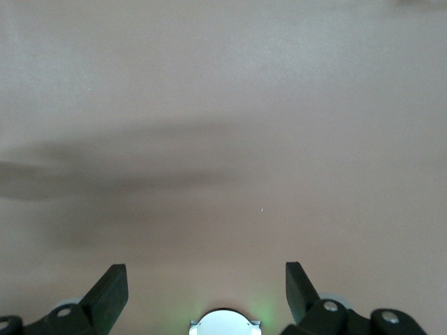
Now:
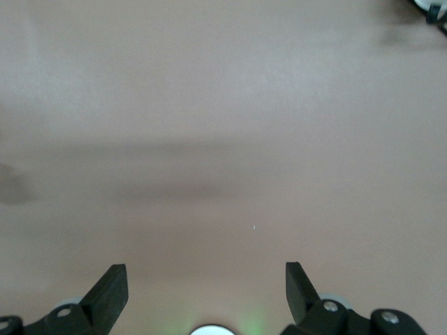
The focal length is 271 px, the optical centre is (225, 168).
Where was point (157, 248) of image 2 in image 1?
[162, 236]
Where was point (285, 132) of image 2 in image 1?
[292, 108]
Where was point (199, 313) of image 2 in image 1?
[209, 298]
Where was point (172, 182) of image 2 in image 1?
[174, 167]
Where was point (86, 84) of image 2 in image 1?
[75, 66]
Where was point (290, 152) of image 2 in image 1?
[298, 129]
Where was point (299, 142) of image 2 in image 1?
[307, 118]
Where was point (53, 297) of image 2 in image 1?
[60, 288]
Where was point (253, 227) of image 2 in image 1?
[261, 209]
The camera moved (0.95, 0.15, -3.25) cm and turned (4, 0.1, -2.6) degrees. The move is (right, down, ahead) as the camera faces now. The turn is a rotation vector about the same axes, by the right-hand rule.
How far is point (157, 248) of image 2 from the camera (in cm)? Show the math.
Match in image 1: (162, 236)
Lens distortion: small
Corrected for the turn = (162, 236) rotated by (-4, -0.1, 2.6) degrees = (157, 254)
Disparity in y = 254 − 248 = 6 px, too small to triangulate
Depth by eye ≈ 66.0 cm
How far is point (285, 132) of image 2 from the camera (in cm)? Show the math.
Match in image 1: (292, 108)
Lens distortion: small
Corrected for the turn = (292, 108) rotated by (-4, -0.1, 2.6) degrees = (293, 131)
Disparity in x = 293 − 285 = 8 px, too small to triangulate
Depth by eye ≈ 57.6 cm
